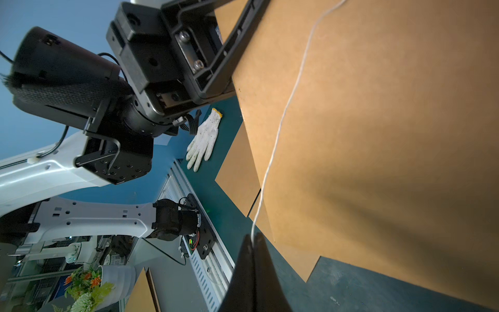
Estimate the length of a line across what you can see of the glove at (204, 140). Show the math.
Actual span ~ 23.5 cm
Opposite edges: (189, 169), (220, 113)
Span in the image = sqrt((220 - 189)**2 + (169 - 113)**2) = 64 px
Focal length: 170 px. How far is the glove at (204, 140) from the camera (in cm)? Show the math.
Distance = focal length * actual span / span in the image = 170 * 23.5 / 64 = 62.4 cm
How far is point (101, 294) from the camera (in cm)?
59.1
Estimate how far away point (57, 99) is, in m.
0.151
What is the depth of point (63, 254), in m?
1.019
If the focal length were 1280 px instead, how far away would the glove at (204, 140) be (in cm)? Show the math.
Distance = focal length * actual span / span in the image = 1280 * 23.5 / 64 = 470.0 cm
